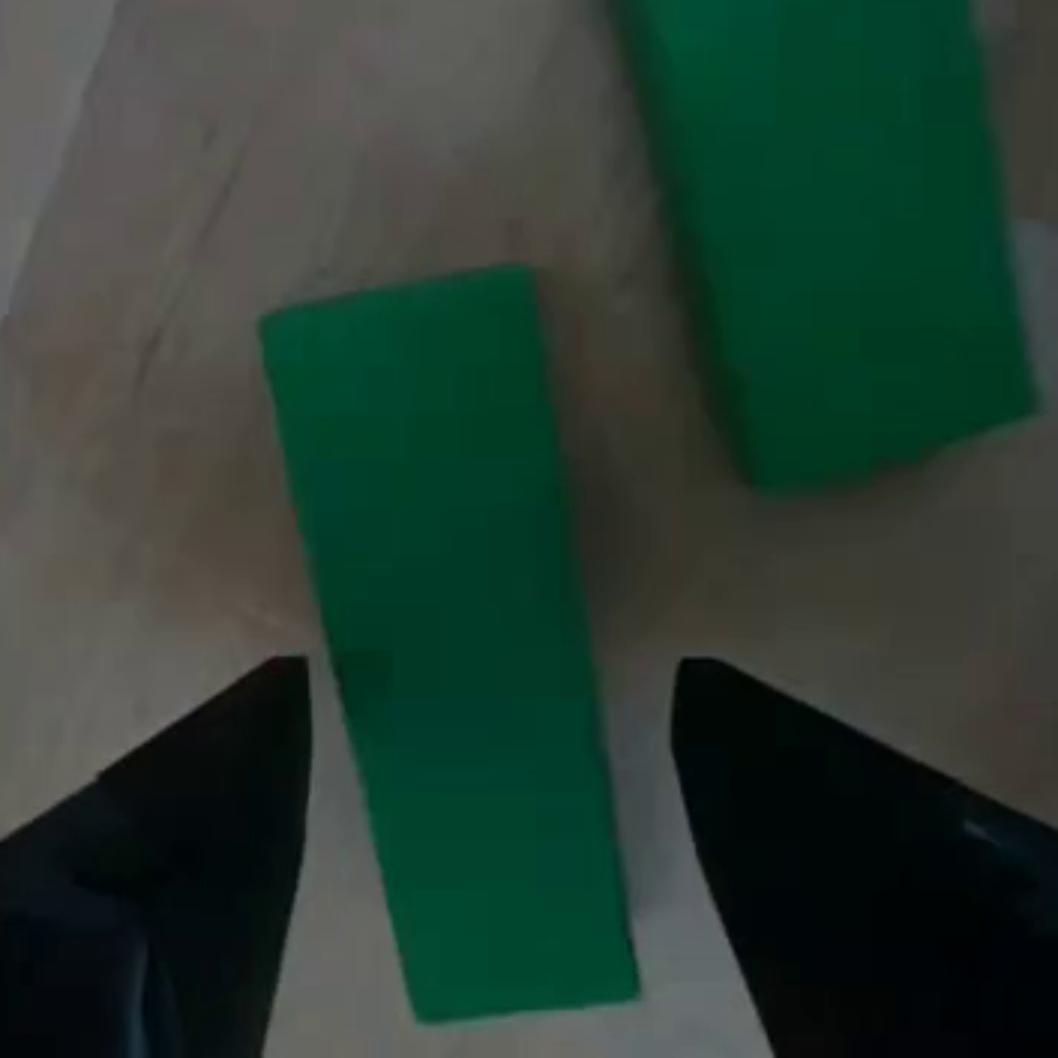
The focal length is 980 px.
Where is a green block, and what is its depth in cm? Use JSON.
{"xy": [403, 367], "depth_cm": 10.3}
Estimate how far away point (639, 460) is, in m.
0.118
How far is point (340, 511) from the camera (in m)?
0.106
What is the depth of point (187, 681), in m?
0.129
